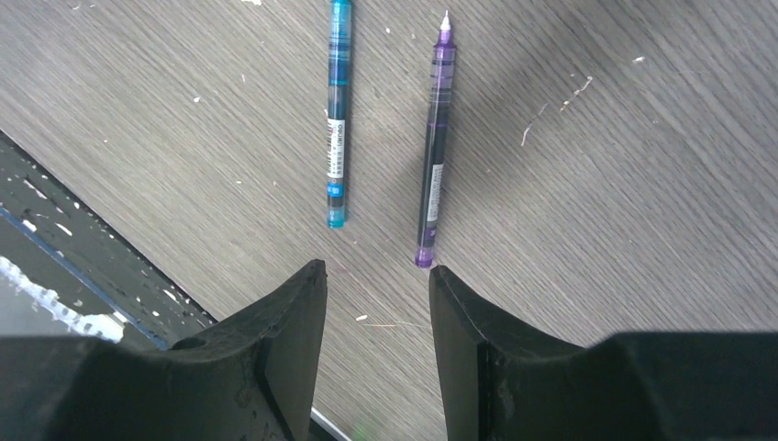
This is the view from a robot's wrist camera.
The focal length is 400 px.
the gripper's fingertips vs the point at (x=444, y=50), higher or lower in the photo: lower
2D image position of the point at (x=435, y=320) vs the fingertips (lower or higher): lower
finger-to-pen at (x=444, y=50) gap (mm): 96
